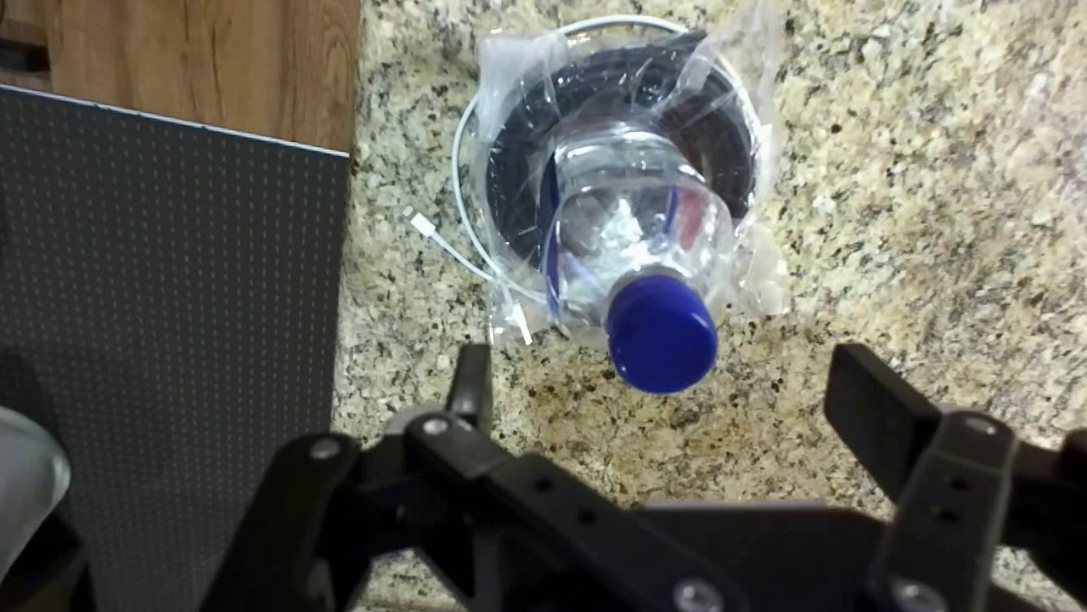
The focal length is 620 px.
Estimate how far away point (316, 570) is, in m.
0.08
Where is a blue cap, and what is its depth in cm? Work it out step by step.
Position in the image: (662, 334)
Edges: (646, 276), (675, 391)
Size in pixels = √((675 − 646)² + (391 − 276)²) = 119 px
Physical size ≈ 3.4 cm
Depth = focal length × physical size / size in pixels = 620 × 3.4 / 119 = 17.7 cm
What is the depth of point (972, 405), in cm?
40.2
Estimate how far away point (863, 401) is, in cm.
14.3
